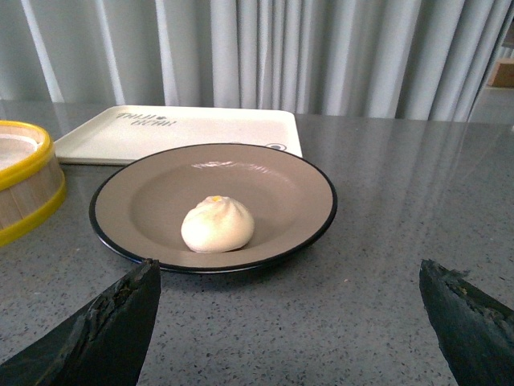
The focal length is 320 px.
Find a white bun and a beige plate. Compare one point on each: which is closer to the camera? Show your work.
White bun: at (218, 223), depth ≈ 23.8 cm
Beige plate: at (282, 193), depth ≈ 34.7 cm
Depths: 23.8 < 34.7
Answer: white bun
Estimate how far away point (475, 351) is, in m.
0.077
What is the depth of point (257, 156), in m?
0.382
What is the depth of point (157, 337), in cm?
22.1
